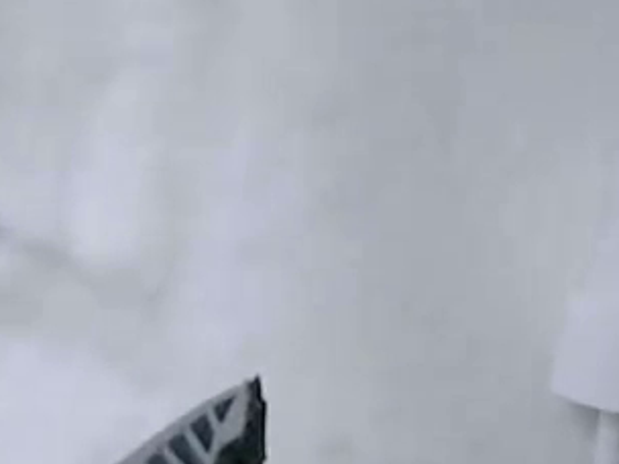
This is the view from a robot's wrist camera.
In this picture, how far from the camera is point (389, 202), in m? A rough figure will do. About 0.17 m
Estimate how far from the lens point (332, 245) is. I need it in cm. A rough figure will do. About 17 cm
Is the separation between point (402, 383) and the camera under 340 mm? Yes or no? Yes
